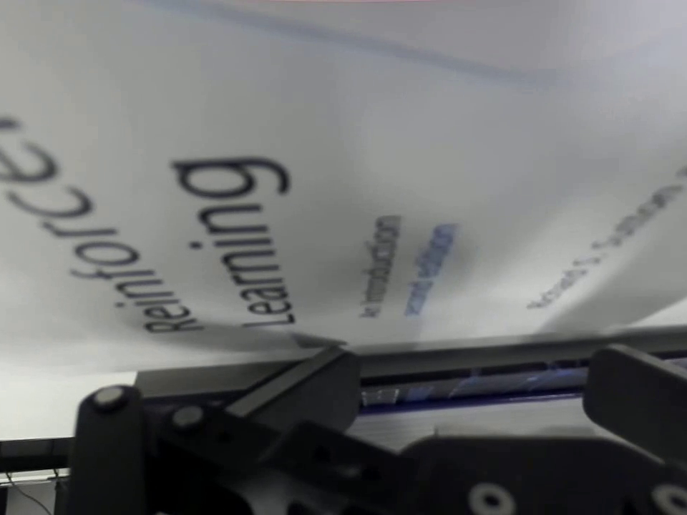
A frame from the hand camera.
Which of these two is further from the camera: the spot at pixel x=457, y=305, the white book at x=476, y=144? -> The spot at pixel x=457, y=305
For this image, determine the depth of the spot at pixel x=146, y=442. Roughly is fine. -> 9 cm
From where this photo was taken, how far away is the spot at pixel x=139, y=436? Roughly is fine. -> 9 cm
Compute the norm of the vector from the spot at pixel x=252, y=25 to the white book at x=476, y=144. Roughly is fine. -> 3 cm
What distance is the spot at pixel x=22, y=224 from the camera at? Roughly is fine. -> 6 cm
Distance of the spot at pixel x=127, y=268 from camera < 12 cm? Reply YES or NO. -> YES
